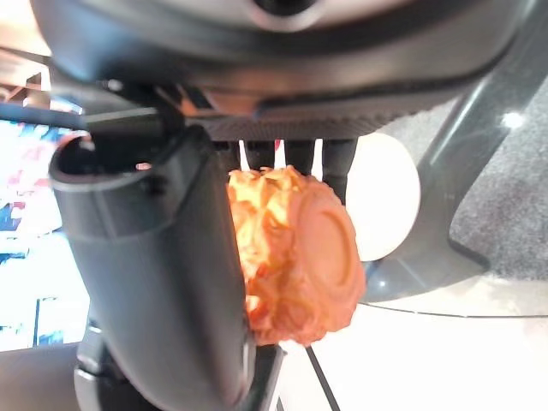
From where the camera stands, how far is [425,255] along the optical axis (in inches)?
12.13

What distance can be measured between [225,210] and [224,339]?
0.113ft

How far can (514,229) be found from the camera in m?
0.234

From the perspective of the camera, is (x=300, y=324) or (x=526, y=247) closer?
(x=300, y=324)

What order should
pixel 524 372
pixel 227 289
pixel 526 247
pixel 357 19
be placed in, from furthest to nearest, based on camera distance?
pixel 524 372
pixel 526 247
pixel 227 289
pixel 357 19

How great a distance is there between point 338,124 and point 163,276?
6.0cm

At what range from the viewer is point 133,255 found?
0.049m

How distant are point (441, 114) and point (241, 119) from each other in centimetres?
31.3

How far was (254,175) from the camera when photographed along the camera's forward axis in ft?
0.394

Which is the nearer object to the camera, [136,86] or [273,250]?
[136,86]

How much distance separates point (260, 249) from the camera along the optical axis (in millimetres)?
99

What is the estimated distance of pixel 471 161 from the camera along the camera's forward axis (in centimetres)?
26.9

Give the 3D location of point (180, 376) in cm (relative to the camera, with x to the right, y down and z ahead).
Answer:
(-2.3, 4.1, 6.6)

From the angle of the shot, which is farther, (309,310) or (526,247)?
(526,247)

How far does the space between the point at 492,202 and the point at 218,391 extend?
0.296 m

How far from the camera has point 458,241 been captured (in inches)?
10.90

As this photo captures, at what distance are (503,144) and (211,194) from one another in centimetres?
30.6

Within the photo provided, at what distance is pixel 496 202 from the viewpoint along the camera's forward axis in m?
0.248

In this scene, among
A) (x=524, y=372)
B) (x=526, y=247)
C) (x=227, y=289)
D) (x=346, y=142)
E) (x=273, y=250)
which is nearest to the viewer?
(x=227, y=289)

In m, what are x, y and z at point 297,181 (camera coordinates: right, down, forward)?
(0.011, -0.014, 0.115)

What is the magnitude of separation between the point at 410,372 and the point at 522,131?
2.286 feet

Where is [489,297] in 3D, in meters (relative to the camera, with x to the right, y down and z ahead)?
(0.219, 0.085, 0.260)

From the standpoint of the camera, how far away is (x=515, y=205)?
0.234 metres
